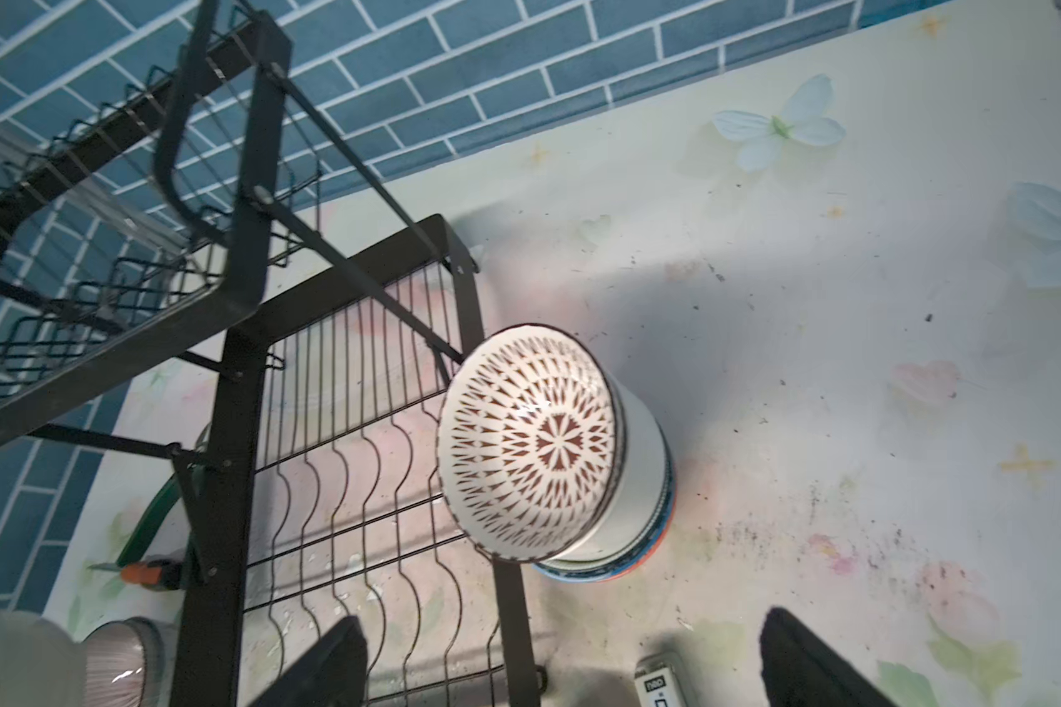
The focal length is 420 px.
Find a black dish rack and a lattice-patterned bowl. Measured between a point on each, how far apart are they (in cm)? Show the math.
Black dish rack: pixel (341, 361), depth ≈ 49.0 cm
Lattice-patterned bowl: pixel (553, 454), depth ≈ 25.9 cm
Gap in the image plane ≈ 25.9 cm
Depth gap = 49.0 − 25.9 = 23.1 cm
Straight-line distance = √(gap in the image plane² + depth gap²) = √(25.9² + 23.1²) = 34.7 cm
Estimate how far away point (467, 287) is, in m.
0.41
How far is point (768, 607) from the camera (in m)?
0.28
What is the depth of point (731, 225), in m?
0.38
